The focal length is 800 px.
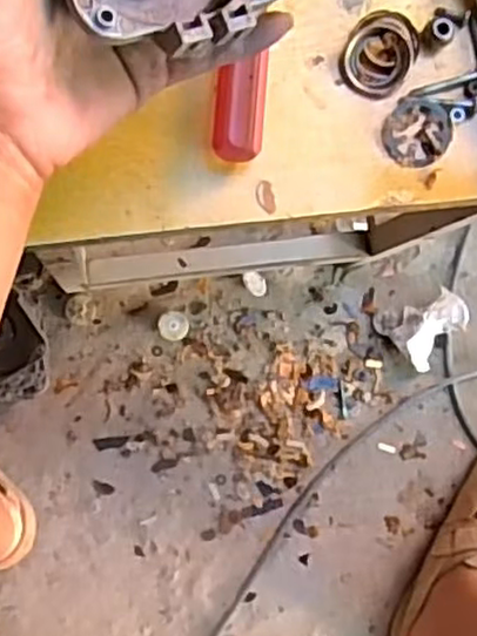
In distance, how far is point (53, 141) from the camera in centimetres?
27.3

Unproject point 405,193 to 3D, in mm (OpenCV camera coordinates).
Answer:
(81, -61, 392)

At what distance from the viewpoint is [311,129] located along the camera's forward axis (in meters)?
0.386

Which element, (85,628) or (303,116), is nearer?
(303,116)

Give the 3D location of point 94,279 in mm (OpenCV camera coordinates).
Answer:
(-130, -35, 713)

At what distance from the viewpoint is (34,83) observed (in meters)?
0.257

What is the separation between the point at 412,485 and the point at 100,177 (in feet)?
1.827

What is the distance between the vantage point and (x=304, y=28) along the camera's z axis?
389mm

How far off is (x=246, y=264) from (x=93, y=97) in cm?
45.1

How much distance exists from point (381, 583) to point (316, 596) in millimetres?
64

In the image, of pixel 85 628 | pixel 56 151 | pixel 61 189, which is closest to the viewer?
pixel 56 151

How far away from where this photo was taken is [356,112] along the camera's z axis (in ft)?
1.277

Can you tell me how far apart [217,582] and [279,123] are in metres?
0.520

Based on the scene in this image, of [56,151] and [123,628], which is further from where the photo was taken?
[123,628]

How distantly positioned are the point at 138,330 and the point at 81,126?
521mm

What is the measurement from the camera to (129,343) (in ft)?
2.588

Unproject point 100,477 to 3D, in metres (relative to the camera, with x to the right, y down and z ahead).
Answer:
(-0.134, 0.154, 0.774)

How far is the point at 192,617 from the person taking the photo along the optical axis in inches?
30.18

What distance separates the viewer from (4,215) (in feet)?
0.884

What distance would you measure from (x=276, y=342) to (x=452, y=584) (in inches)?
10.54

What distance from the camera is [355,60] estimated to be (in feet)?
1.269

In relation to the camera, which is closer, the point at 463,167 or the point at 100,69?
the point at 100,69

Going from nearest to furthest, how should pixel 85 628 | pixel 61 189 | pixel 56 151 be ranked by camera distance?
pixel 56 151 → pixel 61 189 → pixel 85 628
